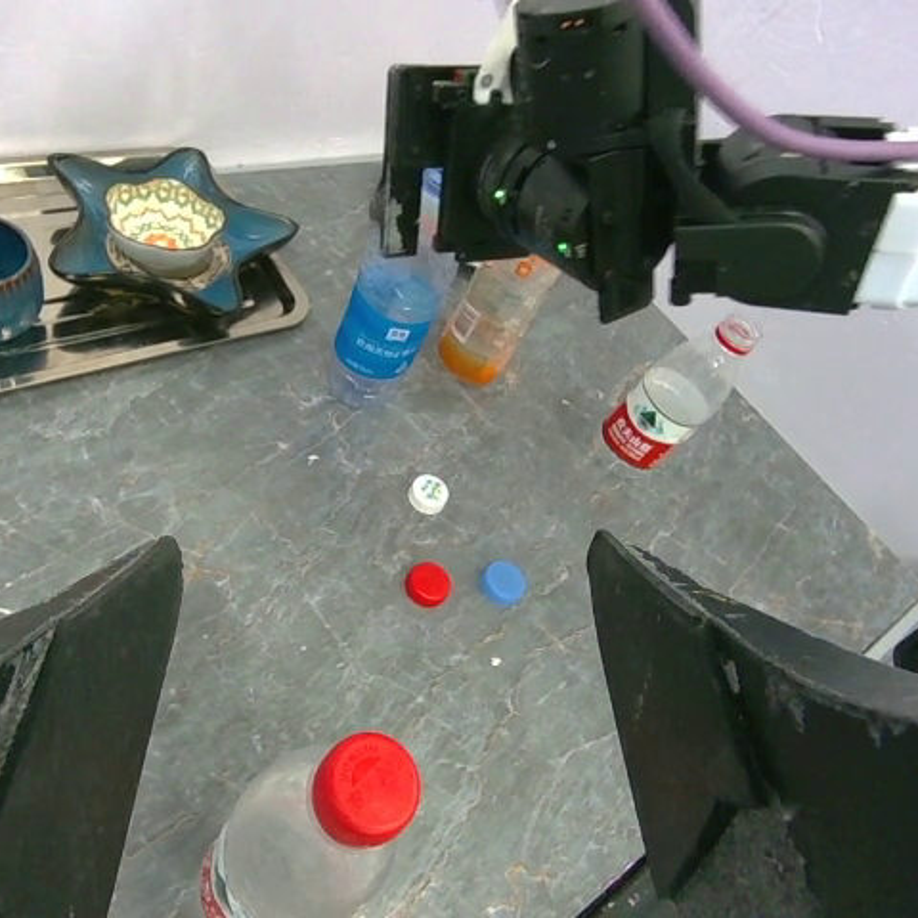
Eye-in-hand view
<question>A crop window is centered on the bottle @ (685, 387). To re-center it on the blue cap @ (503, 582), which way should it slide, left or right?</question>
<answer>left</answer>
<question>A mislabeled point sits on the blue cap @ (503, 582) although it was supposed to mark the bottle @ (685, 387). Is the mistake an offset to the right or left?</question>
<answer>left</answer>
